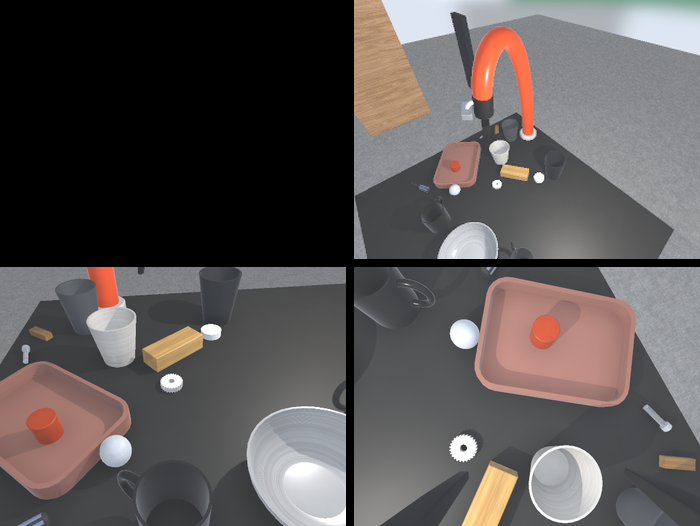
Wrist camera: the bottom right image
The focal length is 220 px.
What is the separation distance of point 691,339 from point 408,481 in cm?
143.4

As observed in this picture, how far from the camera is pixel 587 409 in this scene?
359mm

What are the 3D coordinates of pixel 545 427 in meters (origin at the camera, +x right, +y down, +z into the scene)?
(0.030, 0.049, 0.349)

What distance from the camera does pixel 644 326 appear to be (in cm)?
115.7

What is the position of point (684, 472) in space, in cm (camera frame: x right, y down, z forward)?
(26.4, 12.9, 36.7)

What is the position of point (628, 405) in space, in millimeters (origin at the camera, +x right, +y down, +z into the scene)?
(171, 16, 367)

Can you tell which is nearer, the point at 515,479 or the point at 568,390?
the point at 515,479

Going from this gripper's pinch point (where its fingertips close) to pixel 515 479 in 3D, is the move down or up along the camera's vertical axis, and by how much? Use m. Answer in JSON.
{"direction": "down", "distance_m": 0.065}

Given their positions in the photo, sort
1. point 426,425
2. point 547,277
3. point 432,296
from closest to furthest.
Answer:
point 432,296 < point 426,425 < point 547,277

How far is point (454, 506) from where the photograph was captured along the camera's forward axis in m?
0.325

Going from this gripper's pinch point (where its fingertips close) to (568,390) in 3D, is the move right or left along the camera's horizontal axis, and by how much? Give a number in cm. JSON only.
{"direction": "right", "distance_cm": 5.4}

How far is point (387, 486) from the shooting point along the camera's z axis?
0.317m

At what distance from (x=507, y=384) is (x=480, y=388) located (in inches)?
1.68

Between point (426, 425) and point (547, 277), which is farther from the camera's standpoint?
point (547, 277)

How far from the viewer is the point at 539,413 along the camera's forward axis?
13.77 inches

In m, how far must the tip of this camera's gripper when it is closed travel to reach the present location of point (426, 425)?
0.248

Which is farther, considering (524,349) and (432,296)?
(524,349)

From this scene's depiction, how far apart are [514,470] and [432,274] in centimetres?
33.8

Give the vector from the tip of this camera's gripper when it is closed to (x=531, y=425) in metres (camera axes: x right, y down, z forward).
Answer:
(-0.005, -0.005, 0.201)

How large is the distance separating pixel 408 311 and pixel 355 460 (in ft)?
0.752

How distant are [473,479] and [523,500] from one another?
0.084 metres

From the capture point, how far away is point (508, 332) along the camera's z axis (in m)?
0.353

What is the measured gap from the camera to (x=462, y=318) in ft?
1.148

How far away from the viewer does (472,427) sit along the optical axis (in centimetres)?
33.7

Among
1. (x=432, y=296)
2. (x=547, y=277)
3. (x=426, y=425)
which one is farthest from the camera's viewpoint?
(x=547, y=277)

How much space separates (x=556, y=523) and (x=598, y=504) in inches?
2.88

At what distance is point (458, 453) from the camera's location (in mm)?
321
